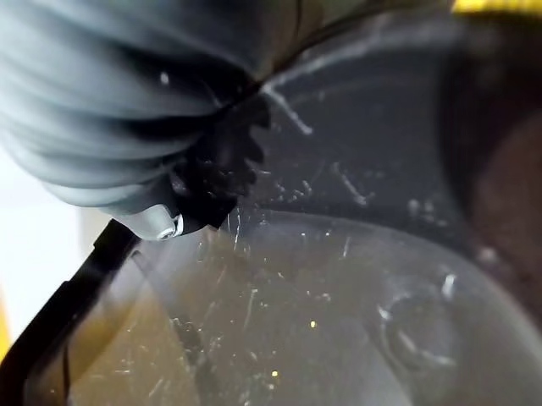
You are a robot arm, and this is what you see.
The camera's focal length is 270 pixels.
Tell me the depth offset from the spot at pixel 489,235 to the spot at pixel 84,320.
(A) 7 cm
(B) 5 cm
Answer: A
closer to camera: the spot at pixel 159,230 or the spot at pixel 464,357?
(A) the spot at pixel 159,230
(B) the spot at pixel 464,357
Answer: B
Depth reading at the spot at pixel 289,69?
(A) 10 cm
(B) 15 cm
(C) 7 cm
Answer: C
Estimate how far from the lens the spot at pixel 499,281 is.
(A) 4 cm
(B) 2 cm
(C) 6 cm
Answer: C
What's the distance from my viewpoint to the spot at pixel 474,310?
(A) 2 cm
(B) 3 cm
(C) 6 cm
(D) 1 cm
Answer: C
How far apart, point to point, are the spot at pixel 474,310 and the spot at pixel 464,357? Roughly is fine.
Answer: 1 cm
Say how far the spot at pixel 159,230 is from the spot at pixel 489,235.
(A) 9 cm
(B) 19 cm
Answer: A
